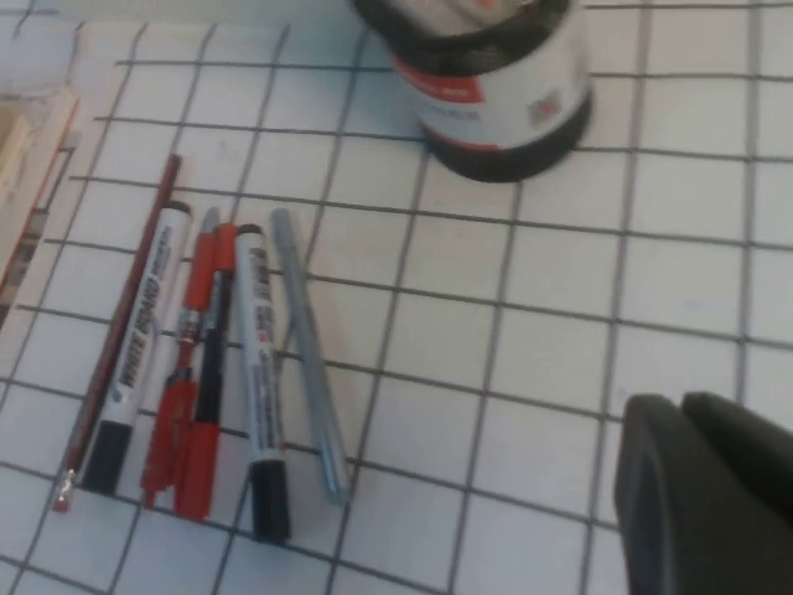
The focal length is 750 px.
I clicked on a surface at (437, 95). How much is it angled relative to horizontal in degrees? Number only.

90

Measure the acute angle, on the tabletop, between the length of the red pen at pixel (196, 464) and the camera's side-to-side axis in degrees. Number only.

89

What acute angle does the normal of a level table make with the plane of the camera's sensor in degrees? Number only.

63

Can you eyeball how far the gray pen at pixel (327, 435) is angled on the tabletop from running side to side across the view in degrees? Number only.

75

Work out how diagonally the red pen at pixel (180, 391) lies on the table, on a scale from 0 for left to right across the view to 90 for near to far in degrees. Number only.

84

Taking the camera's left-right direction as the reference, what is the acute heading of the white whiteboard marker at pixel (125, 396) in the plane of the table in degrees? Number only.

82

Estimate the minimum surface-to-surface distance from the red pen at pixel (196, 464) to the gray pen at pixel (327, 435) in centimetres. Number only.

1.8

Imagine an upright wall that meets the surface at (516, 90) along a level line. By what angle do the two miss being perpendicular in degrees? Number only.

88

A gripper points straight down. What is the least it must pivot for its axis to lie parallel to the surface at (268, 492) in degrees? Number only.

77

